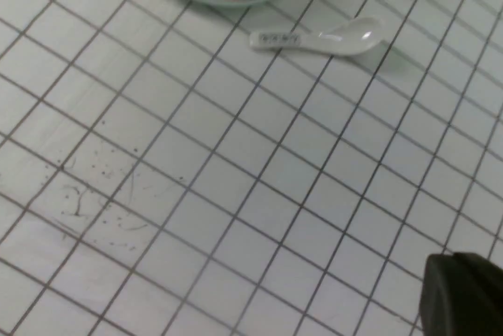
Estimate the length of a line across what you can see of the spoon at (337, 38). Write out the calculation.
Actual size ≈ 12.2 cm
Endpoints: (261, 49), (382, 32)
Apparent size = √((382 - 261)² + (49 - 32)²) = 122 px
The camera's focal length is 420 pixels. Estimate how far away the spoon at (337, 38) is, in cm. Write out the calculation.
Depth = focal length × actual size / apparent size = 420 × 12.2 / 122 = 42.0 cm
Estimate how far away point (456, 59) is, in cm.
47.5
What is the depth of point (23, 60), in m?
0.36
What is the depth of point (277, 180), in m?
0.39
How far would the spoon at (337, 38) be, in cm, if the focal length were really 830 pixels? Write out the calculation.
Depth = focal length × actual size / apparent size = 830 × 12.2 / 122 = 83.0 cm
